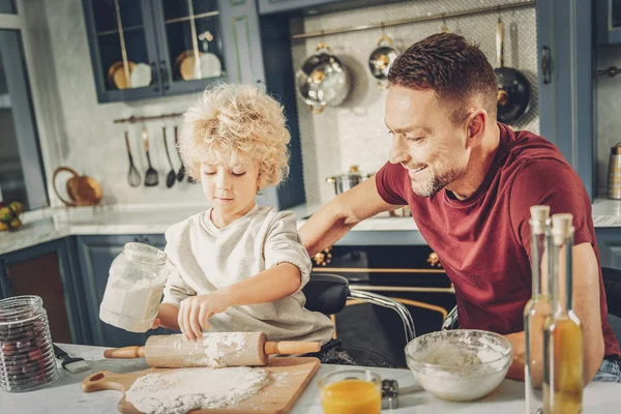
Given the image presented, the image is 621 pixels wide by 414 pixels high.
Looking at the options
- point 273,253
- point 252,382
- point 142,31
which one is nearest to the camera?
point 252,382

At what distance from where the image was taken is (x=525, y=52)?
2832 mm

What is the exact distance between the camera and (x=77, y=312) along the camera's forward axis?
11.1 ft

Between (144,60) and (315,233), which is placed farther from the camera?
(144,60)

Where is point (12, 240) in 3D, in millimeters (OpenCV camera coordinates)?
(-1525, 172, 3051)

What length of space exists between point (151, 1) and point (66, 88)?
108 cm

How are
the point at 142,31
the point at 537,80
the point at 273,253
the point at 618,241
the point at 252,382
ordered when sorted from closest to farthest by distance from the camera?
the point at 252,382, the point at 273,253, the point at 618,241, the point at 537,80, the point at 142,31

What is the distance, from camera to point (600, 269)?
1.38 m

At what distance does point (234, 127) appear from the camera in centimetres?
143

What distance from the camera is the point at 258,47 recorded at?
2924mm

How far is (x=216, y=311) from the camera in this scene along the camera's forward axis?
3.93ft

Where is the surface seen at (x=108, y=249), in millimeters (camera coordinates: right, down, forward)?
(-1102, 234, 3242)

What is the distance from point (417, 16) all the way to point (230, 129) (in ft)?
6.25

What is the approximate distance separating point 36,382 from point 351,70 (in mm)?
2413

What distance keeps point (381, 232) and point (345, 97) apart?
914 millimetres

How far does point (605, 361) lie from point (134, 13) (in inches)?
116

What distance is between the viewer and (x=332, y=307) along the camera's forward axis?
1565 mm

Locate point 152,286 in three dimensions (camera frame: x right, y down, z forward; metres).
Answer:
(-0.31, 0.15, 1.16)

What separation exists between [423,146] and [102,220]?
8.18ft

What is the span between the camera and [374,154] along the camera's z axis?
10.7 feet

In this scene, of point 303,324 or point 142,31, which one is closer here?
point 303,324

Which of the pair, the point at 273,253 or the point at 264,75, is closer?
the point at 273,253

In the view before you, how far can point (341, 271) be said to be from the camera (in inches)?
109
